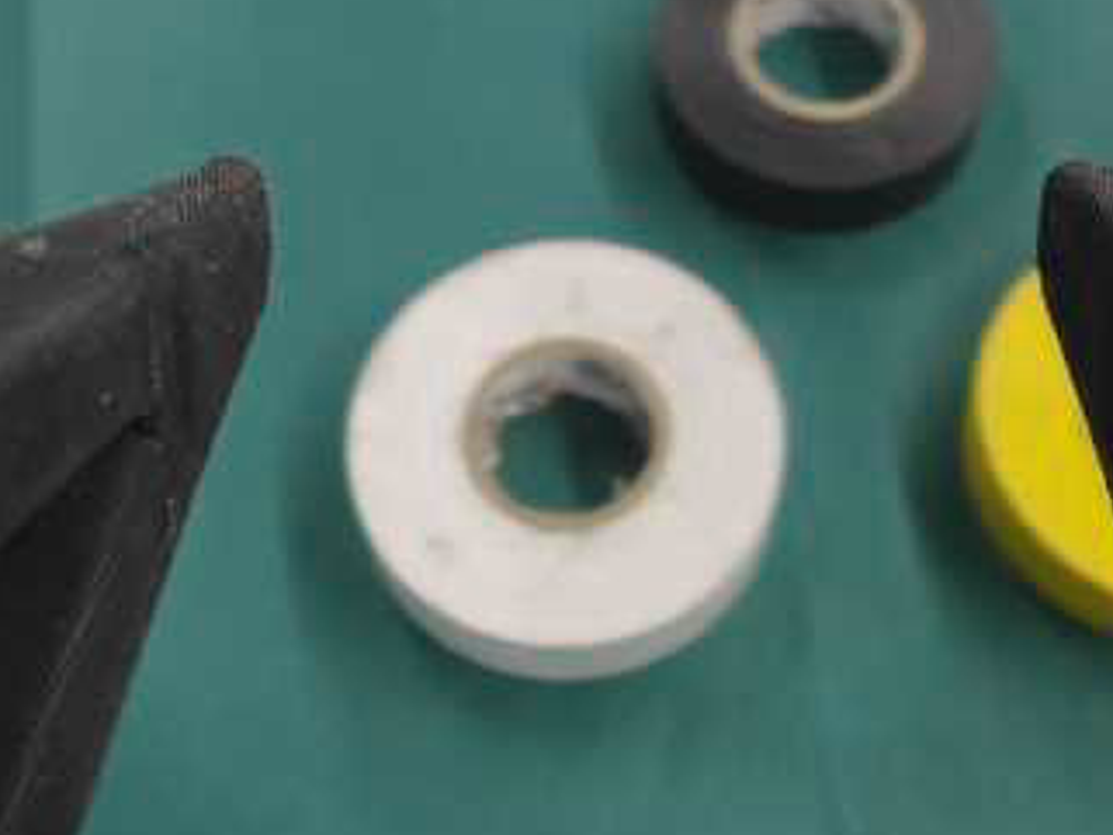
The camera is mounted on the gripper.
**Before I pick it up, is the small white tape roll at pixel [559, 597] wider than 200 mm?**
no

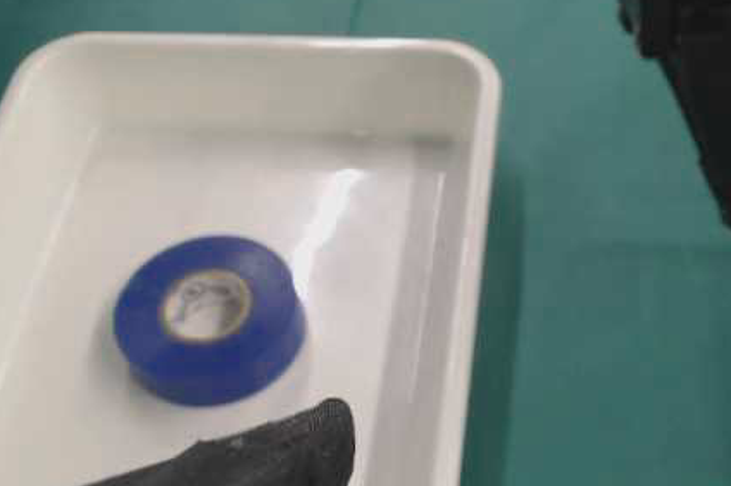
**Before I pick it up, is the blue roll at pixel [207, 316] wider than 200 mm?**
no

